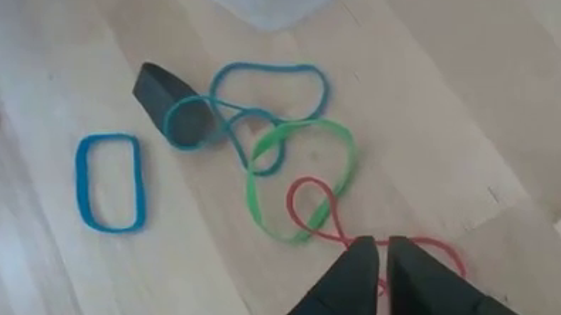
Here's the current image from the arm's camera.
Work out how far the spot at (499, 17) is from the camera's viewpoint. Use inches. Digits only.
8.0
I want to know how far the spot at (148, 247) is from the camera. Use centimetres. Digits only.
25.5
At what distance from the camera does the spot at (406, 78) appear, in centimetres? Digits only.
21.4
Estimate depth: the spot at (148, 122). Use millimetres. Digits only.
273
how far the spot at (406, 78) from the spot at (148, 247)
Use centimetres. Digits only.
16.2
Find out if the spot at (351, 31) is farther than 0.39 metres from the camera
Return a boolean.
false
